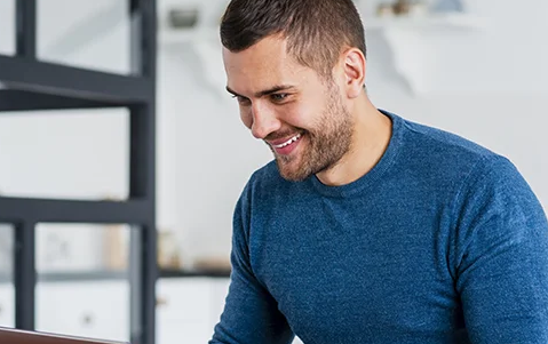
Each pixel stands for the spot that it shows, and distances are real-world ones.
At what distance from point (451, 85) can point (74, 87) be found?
2518 millimetres

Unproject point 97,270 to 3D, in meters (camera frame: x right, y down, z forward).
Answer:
(-0.44, 0.25, 3.07)

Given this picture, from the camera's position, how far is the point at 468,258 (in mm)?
1575

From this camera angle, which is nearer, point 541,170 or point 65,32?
point 65,32

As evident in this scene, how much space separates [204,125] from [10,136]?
8.95ft

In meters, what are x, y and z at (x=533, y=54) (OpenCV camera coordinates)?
(1.05, -0.47, 4.98)

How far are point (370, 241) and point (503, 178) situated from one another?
205 mm

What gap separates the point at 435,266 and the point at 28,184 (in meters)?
1.48

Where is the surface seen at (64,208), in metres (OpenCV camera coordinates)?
(-0.49, 0.09, 2.88)

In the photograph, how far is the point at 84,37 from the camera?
2.97 m

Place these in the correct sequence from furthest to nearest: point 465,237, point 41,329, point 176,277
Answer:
1. point 176,277
2. point 41,329
3. point 465,237

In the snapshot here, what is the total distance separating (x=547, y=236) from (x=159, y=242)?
3790mm

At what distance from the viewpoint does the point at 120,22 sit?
3106 mm

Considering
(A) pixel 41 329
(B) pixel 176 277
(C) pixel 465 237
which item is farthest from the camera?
(B) pixel 176 277

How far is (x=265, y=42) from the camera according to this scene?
5.21 ft

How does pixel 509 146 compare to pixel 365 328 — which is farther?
pixel 509 146

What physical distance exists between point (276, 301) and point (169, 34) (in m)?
3.68

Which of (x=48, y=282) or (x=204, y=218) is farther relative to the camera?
(x=204, y=218)

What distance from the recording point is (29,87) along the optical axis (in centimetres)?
280

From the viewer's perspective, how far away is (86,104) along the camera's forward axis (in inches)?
118

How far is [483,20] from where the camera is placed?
5.01 meters

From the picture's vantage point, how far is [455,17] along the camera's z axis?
16.1 ft

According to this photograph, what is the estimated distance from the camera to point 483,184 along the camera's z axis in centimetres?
160
